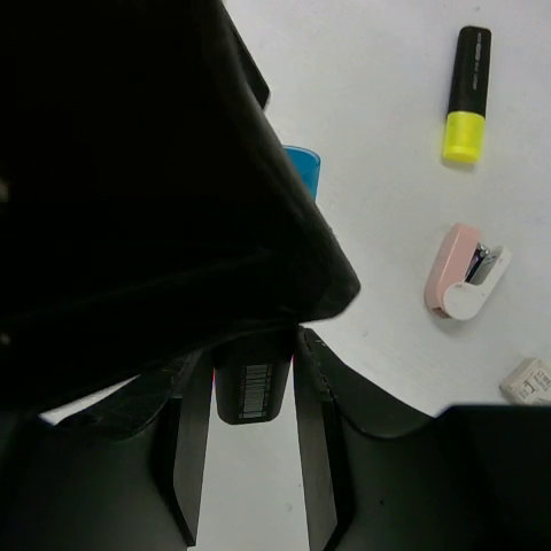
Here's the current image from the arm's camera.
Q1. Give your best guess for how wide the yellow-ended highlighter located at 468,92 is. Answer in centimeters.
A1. That'd be about 2.5 cm.

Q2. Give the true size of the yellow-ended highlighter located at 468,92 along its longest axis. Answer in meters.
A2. Approximately 0.103 m.

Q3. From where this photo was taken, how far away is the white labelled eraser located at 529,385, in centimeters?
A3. 30.4 cm.

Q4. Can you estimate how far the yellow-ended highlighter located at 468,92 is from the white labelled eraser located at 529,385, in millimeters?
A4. My estimate is 211 mm.

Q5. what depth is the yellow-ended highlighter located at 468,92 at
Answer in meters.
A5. Maybe 0.326 m.

